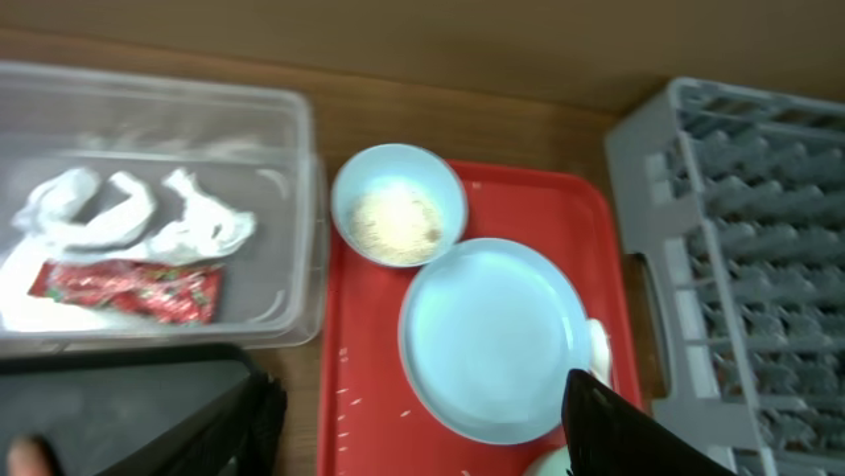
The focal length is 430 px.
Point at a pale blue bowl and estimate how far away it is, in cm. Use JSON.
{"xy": [388, 164], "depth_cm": 41.4}
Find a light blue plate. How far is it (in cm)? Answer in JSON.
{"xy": [494, 335], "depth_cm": 40.9}
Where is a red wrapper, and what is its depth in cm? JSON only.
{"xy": [168, 292], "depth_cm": 34.7}
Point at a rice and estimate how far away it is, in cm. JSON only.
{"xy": [398, 222], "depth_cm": 41.6}
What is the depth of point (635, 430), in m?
0.066
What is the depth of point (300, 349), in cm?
37.1
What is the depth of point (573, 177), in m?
0.479
